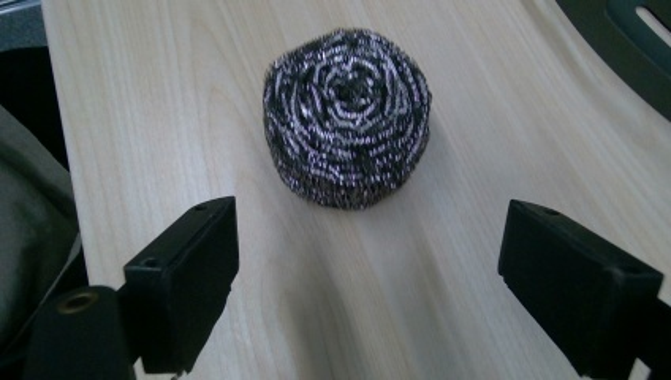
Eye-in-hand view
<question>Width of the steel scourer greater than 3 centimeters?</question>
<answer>Yes</answer>
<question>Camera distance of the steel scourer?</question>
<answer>It's about 10.7 centimeters away.</answer>
